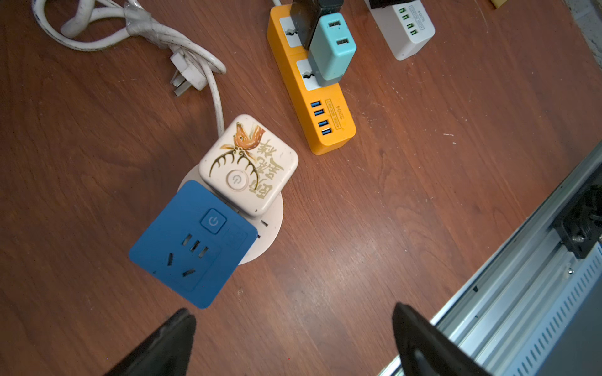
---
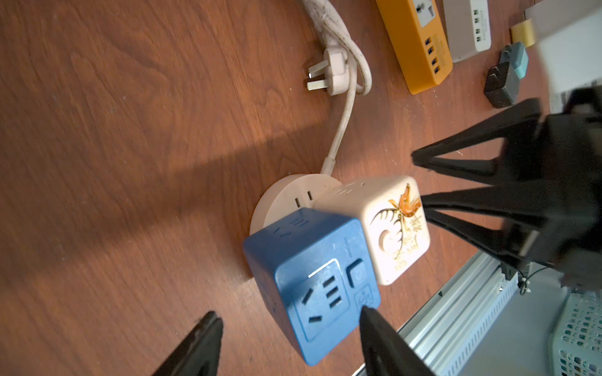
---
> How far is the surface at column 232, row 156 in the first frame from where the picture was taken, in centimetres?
14.8
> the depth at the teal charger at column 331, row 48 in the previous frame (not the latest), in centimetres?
19.7
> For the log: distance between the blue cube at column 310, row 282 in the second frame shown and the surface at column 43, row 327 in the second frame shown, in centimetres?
16.2
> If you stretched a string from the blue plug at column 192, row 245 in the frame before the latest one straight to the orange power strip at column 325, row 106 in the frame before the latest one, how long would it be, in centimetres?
18.7
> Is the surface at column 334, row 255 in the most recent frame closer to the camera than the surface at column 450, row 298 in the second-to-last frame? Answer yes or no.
yes
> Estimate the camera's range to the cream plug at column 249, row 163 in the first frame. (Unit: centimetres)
15.0
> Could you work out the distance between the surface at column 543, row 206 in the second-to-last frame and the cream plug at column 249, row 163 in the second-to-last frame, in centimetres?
48.7
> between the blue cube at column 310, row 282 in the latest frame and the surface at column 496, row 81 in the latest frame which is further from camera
surface at column 496, row 81 in the latest frame
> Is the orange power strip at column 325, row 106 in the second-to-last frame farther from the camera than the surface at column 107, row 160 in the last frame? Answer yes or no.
yes
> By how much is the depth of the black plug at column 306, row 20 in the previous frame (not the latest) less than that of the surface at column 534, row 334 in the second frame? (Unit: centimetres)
31.6
